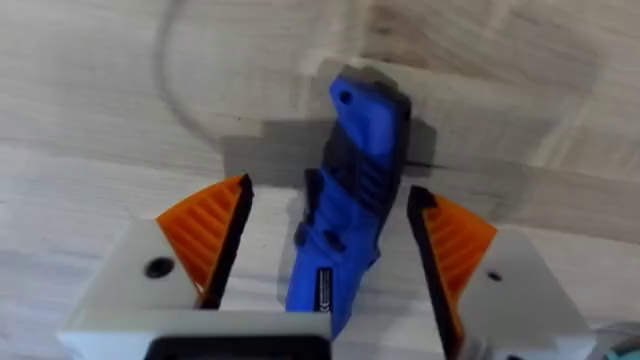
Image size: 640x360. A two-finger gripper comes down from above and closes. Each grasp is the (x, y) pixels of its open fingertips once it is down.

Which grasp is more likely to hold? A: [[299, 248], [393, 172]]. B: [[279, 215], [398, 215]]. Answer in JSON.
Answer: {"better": "B", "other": "too_narrow"}

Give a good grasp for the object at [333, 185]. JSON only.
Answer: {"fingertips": [[288, 195], [398, 213]]}

